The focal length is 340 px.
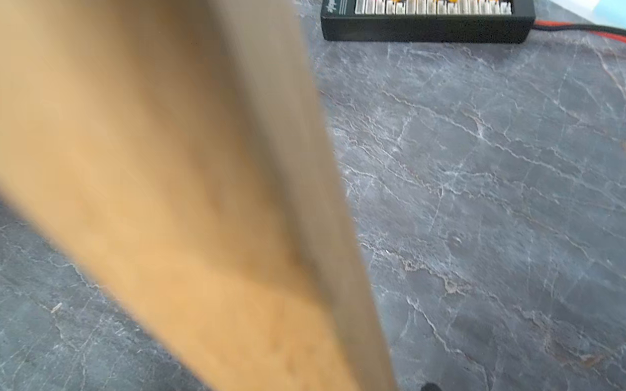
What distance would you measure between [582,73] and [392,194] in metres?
0.167

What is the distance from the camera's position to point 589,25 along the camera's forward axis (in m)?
0.240

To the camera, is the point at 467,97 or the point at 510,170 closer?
the point at 510,170

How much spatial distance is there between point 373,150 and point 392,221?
5.1cm

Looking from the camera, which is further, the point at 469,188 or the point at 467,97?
the point at 467,97

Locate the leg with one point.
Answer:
(174, 162)

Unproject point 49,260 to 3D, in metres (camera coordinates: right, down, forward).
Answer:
(-0.161, 0.039, 0.230)

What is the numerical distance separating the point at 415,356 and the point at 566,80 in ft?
0.692

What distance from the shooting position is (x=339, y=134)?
0.778 feet

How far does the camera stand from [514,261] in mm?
176

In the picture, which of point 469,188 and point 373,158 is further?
point 373,158

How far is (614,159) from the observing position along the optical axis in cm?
19.2

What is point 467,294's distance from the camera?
173 mm

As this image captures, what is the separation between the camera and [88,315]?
208mm

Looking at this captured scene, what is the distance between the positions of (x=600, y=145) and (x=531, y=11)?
101 millimetres

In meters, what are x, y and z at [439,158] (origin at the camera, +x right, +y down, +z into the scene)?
(0.084, -0.023, 0.215)

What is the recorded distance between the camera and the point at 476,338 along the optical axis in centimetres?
16.2

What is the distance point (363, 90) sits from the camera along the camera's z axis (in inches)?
9.90
